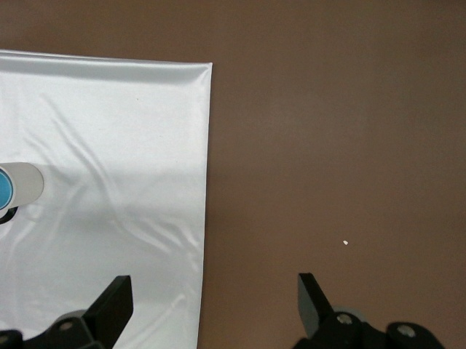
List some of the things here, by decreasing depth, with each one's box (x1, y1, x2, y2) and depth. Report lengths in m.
1. white satin cloth: [0, 51, 212, 349], 0.585 m
2. white cup: [0, 162, 44, 218], 0.539 m

